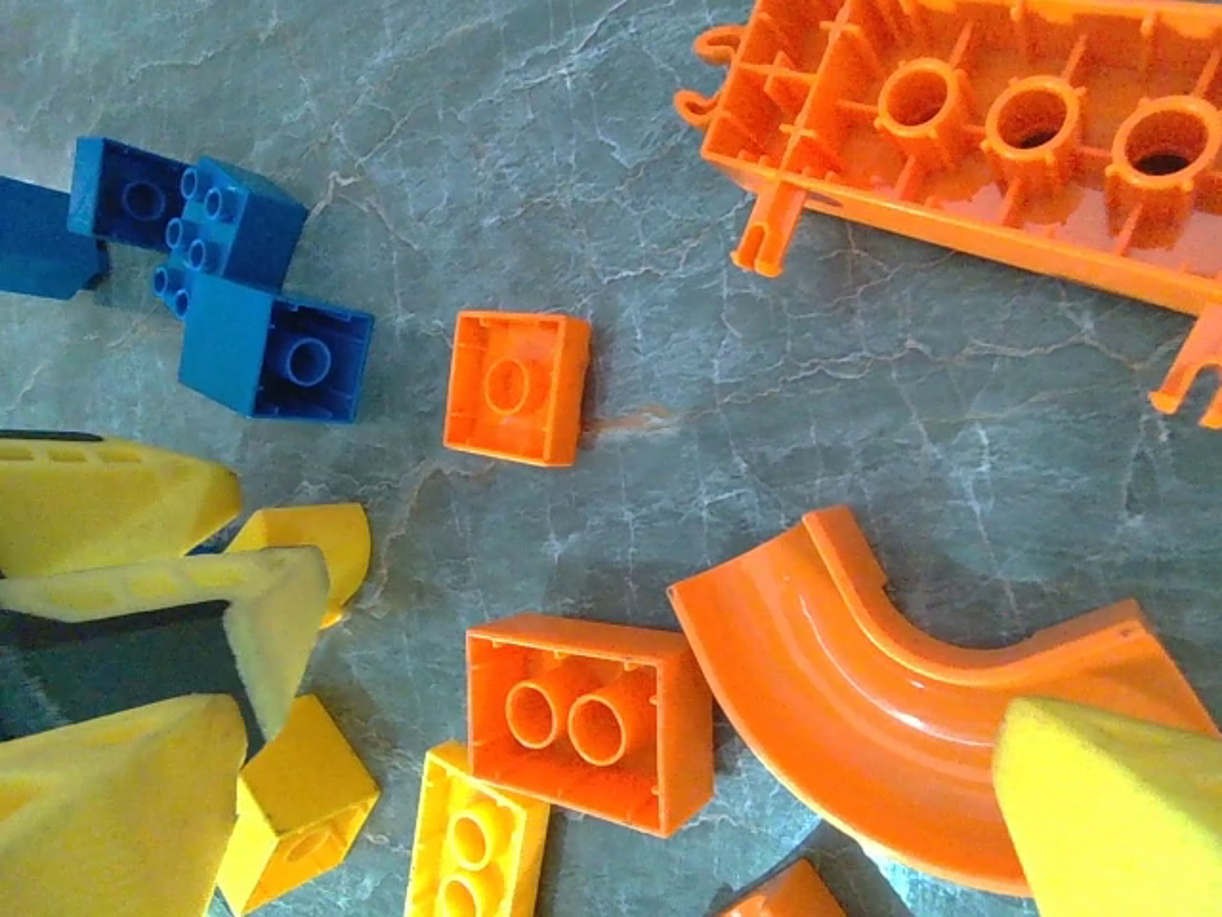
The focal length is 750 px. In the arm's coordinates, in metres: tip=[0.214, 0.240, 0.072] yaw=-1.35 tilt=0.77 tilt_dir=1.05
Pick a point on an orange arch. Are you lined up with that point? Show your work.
Orange arch: at (879, 688)
Spot straight below the gripper: (766, 663)
Error right in the picture ≈ 0.018 m
Error up in the picture ≈ -0.003 m
Picture right, in the arm's axes = (cos(yaw), sin(yaw)) = (cos(-1.35), sin(-1.35)) = (0.219, -0.976)
Picture up, in the arm's axes = (-sin(yaw), cos(yaw)) = (0.976, 0.219)
Move = error right × picture right + error up × picture up = 0.018 × (0.219, -0.976) + (-0.003) × (0.976, 0.219) = (0.001, -0.018) m
Target = tip + move = (0.214, 0.240) + (0.001, -0.018) = (0.215, 0.222) m
Distance to move = √(0.001² + (-0.018)²) = 0.018 m
Lined up (within 0.02 m)? 0.018 < 0.02, so yes
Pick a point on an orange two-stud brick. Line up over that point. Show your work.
Orange two-stud brick: at (581, 725)
Spot straight below the gripper: (766, 663)
Error right in the picture ≈ -0.035 m
Error up in the picture ≈ -0.016 m
Picture right, in the arm's axes = (cos(yaw), sin(yaw)) = (cos(-1.35), sin(-1.35)) = (0.219, -0.976)
Picture up, in the arm's axes = (-sin(yaw), cos(yaw)) = (0.976, 0.219)
Move = error right × picture right + error up × picture up = -0.035 × (0.219, -0.976) + (-0.016) × (0.976, 0.219) = (-0.023, 0.031) m
Target = tip + move = (0.214, 0.240) + (-0.023, 0.031) = (0.191, 0.271) m
Distance to move = √((-0.023)² + 0.031²) = 0.039 m
Already lined up (within 0.02 m)? 0.039 ≥ 0.02, so no
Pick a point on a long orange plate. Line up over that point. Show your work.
Long orange plate: at (974, 132)
Spot straight below the gripper: (766, 663)
Error right in the picture ≈ 0.034 m
Error up in the picture ≈ 0.084 m
Picture right, in the arm's axes = (cos(yaw), sin(yaw)) = (cos(-1.35), sin(-1.35)) = (0.219, -0.976)
Picture up, in the arm's axes = (-sin(yaw), cos(yaw)) = (0.976, 0.219)
Move = error right × picture right + error up × picture up = 0.034 × (0.219, -0.976) + 0.084 × (0.976, 0.219) = (0.089, -0.015) m
Target = tip + move = (0.214, 0.240) + (0.089, -0.015) = (0.303, 0.225) m
Distance to move = √(0.089² + (-0.015)²) = 0.090 m
Already lined up (within 0.02 m)? 0.090 ≥ 0.02, so no
